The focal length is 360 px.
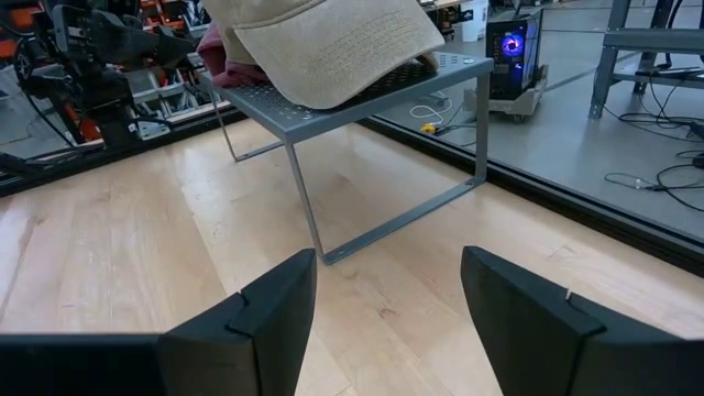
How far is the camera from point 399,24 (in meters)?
0.42

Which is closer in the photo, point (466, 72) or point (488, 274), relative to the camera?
point (488, 274)

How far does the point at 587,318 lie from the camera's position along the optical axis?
62 mm

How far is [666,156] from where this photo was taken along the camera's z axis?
1.65 m

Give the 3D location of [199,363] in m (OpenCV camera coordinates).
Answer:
(-0.018, 0.019, 0.041)

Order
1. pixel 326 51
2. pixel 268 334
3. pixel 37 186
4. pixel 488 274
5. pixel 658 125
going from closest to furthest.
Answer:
pixel 268 334 → pixel 488 274 → pixel 326 51 → pixel 37 186 → pixel 658 125

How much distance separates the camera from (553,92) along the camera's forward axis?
2.33m

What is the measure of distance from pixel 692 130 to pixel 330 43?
7.294ft

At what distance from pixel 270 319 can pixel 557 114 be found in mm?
2430

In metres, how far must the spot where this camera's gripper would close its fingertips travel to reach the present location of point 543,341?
0.05

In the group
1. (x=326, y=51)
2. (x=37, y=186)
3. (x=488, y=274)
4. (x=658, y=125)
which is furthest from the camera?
(x=658, y=125)

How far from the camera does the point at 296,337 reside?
3.19 inches

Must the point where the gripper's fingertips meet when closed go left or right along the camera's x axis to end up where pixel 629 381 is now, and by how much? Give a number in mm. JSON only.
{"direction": "right", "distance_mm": 28}

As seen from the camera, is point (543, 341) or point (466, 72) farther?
point (466, 72)

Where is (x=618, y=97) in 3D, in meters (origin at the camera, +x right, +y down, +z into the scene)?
(1.653, -0.638, 2.175)

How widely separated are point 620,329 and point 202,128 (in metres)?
0.96

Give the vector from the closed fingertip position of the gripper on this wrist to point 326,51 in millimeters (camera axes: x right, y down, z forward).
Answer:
(-43, -197, 314)

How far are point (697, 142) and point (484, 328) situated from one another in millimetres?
2326

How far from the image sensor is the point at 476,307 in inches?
3.69

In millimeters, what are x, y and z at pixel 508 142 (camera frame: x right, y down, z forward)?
(847, -312, 1919)

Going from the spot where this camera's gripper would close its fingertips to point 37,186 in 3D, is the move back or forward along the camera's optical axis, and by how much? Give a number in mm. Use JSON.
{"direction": "forward", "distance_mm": 673}

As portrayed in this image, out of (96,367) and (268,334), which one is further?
(268,334)

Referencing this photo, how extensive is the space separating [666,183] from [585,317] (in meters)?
1.95

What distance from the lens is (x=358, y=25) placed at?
0.43 metres

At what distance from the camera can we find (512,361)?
0.255 ft

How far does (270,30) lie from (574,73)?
2.78 meters

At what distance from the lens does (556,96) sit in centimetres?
228.5
